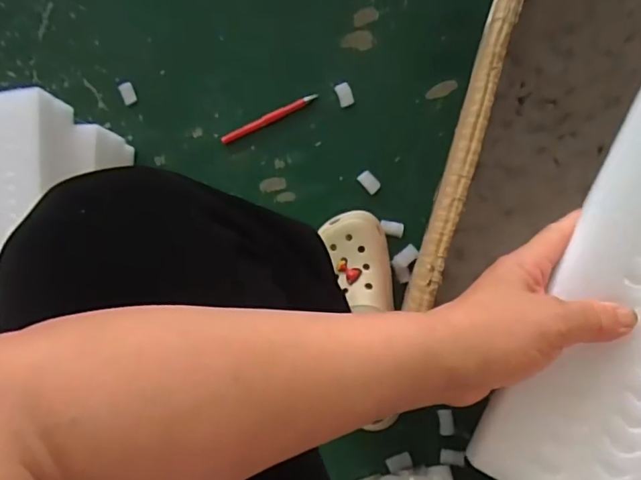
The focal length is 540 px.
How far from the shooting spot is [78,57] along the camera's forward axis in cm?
74.6

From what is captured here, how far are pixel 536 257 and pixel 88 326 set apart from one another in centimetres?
24.7

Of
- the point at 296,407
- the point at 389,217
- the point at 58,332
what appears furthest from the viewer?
the point at 389,217

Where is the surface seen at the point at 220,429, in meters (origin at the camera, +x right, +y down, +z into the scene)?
(-0.042, 0.080, 0.227)

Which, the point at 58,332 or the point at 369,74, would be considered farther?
the point at 369,74

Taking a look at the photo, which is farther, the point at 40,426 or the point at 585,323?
the point at 585,323

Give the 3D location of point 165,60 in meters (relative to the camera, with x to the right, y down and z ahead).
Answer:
(-0.211, -0.244, 0.730)

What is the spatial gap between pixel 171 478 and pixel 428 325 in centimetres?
14.3

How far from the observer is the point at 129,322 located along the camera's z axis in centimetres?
22.8

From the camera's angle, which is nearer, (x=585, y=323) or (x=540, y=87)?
(x=585, y=323)

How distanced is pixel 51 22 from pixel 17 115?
0.849 ft

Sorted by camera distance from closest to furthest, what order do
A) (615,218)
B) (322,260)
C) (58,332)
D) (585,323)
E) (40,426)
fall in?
(40,426) → (58,332) → (585,323) → (615,218) → (322,260)

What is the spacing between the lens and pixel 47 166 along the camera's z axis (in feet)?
1.959

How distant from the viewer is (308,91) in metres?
0.698

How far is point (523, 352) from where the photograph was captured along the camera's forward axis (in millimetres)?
277

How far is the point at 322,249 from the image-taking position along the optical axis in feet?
1.875

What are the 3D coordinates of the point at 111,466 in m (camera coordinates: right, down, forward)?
(-0.079, 0.086, 0.203)

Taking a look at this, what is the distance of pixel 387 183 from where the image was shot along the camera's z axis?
674mm

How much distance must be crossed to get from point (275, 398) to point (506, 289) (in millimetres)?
144

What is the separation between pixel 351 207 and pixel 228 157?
0.581 feet

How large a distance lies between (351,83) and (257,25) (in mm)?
146

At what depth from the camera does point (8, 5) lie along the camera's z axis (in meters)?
0.776

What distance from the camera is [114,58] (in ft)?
2.425
